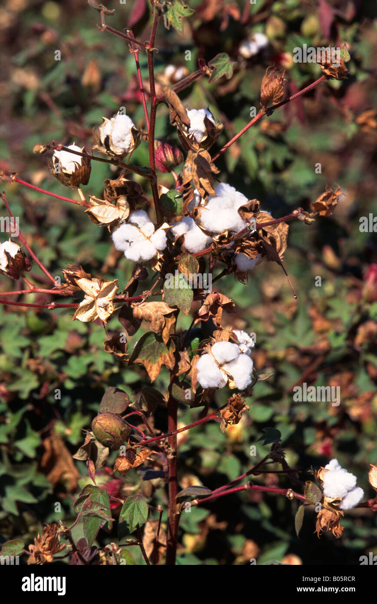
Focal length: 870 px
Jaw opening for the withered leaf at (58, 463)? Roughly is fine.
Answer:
5 cm.
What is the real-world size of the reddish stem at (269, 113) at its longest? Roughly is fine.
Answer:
15 cm.
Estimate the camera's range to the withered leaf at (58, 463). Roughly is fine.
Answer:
132 cm.
